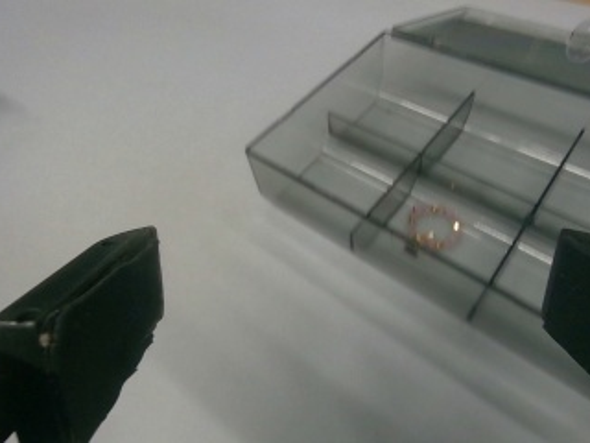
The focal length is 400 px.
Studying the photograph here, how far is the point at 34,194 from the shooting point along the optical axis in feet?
0.845

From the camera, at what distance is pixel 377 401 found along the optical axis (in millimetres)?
159

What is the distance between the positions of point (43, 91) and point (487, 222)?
0.342 meters

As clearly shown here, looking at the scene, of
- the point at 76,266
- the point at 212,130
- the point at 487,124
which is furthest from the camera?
the point at 212,130

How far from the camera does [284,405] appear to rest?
0.163m

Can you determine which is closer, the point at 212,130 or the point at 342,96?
the point at 342,96

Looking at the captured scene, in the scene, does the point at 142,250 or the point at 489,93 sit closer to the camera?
the point at 142,250

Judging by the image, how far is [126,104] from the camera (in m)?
0.302

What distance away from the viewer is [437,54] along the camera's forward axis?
224 millimetres

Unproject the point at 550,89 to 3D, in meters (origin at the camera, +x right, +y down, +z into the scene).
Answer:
(0.129, -0.067, 0.196)

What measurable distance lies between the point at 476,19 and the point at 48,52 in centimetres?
36.6

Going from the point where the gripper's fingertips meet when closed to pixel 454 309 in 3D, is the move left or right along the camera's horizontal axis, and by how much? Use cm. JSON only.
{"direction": "right", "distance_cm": 5.5}

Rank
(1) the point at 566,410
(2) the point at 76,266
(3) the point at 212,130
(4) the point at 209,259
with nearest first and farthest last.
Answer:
(2) the point at 76,266 < (1) the point at 566,410 < (4) the point at 209,259 < (3) the point at 212,130

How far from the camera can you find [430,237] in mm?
199

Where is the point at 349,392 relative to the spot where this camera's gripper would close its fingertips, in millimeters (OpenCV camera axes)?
(9, 62, 51)

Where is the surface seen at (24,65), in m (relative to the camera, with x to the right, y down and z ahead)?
(-0.235, -0.136, 0.355)

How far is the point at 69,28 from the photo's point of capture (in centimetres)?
38.6

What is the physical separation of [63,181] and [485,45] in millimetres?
306

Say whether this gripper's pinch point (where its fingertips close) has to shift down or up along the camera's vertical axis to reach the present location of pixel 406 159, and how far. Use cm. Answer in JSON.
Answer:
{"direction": "up", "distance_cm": 4.4}

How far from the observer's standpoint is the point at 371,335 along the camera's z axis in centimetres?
17.6

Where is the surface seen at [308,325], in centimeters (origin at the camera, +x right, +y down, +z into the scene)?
(0.7, 4.7, 18.2)

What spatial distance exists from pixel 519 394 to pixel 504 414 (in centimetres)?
1.0

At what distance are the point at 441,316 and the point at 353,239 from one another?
0.052 metres

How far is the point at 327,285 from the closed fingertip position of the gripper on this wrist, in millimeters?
84

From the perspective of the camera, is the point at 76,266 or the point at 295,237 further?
the point at 295,237

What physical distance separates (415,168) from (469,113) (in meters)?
0.058

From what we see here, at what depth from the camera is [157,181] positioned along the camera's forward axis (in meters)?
0.249
